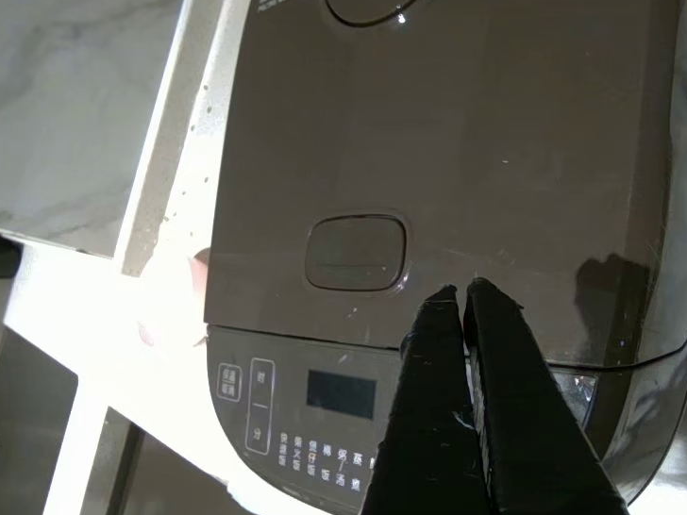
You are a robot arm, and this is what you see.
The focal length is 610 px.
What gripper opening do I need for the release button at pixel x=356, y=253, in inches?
The span of the release button at pixel x=356, y=253 from edge to edge is 1.3in.
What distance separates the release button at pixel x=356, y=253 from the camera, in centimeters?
Looking through the camera, the release button at pixel x=356, y=253 is about 26.3cm away.
